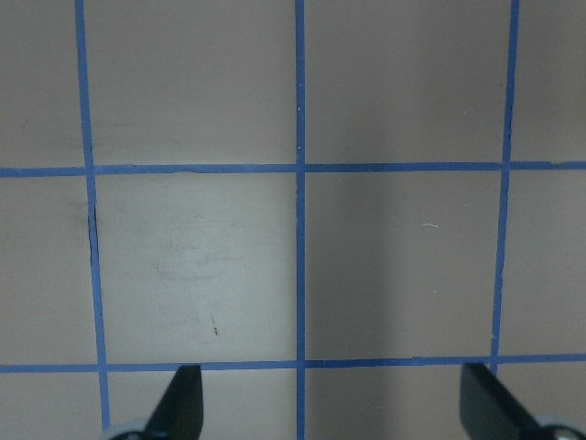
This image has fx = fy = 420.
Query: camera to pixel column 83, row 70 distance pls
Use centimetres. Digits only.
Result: 47.1
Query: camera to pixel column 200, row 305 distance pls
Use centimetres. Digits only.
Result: 50.8
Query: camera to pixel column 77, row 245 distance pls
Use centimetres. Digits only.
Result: 49.5
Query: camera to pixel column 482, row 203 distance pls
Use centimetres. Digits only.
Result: 50.2
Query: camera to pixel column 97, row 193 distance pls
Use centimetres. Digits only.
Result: 48.8
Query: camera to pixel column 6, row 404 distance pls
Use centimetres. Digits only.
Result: 51.7
